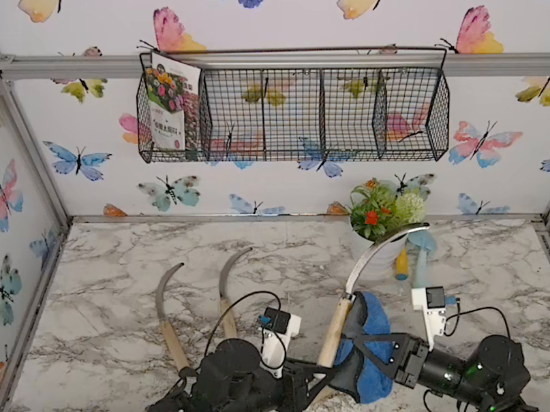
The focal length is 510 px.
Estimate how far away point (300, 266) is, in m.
1.14
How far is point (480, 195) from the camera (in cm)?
121.2
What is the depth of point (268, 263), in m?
1.15
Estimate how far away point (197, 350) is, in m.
1.00
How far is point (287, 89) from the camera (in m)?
0.97
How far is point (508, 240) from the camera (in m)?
1.19
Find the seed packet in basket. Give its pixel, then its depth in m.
(172, 86), 0.892 m
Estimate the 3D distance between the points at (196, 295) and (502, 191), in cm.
74.1
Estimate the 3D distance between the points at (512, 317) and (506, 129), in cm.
40.1
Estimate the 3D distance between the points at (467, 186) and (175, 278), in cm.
69.9
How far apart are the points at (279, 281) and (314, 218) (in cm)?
22.5
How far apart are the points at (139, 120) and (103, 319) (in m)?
0.41
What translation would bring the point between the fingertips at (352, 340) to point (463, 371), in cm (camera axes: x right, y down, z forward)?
14.2, 3.2, -6.6
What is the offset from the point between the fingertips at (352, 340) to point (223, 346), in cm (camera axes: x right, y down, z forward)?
-17.6, -1.1, -12.8
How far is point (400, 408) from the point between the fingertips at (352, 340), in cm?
25.3
